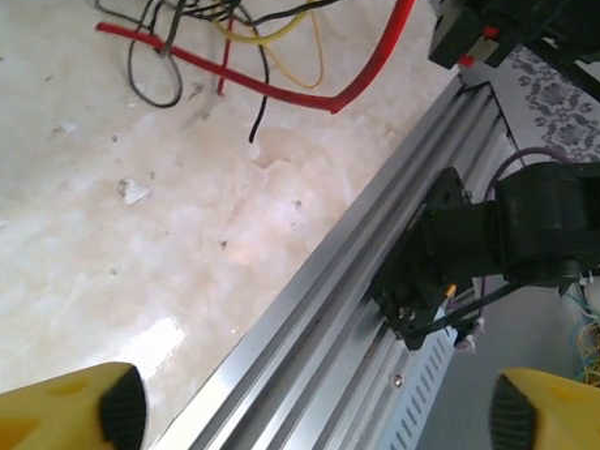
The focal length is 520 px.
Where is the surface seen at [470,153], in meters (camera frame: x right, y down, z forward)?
(0.194, -0.081, 0.575)

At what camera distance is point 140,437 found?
0.319ft

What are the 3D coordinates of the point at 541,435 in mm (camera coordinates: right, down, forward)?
(36, 31, 76)

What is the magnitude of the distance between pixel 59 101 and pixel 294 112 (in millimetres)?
165

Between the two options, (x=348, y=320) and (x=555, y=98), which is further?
(x=555, y=98)

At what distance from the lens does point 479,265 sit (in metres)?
0.40

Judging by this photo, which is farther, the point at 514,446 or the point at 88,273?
the point at 88,273

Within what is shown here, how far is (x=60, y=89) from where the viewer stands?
239 millimetres

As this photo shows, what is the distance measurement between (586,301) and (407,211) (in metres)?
0.48

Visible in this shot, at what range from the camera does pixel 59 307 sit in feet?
0.73

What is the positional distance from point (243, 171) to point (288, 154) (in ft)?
0.15

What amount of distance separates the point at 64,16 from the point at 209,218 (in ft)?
0.41

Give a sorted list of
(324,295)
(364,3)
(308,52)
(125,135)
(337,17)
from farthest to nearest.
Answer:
(364,3) > (337,17) > (308,52) > (324,295) > (125,135)

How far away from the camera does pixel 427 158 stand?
495mm

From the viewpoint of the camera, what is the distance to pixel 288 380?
31.2 cm

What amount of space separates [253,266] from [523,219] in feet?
0.65

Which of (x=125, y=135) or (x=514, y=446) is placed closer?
(x=514, y=446)

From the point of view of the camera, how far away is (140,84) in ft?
0.89

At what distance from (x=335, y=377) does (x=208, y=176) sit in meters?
0.16

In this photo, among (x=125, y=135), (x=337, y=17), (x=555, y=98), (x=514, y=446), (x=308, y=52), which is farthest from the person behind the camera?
(x=555, y=98)

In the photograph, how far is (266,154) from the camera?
332 millimetres

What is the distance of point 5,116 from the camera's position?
219mm

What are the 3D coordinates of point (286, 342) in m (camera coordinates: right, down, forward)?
(-0.008, 0.071, 0.316)
